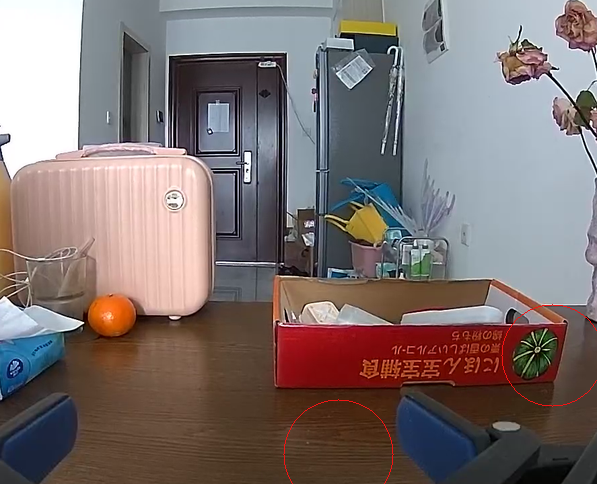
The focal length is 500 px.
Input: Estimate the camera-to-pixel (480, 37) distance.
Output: 6.1 feet
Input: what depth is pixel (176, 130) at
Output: 16.2 feet
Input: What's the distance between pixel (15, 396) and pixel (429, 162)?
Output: 8.4 feet
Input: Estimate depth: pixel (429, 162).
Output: 8.9 feet
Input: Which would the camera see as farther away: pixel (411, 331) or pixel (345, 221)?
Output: pixel (345, 221)
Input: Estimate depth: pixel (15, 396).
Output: 1.4 feet
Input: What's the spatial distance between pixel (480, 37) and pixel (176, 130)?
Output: 12.1 feet
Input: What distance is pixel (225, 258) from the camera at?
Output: 16.9 feet
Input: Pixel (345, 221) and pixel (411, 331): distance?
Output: 8.6 feet
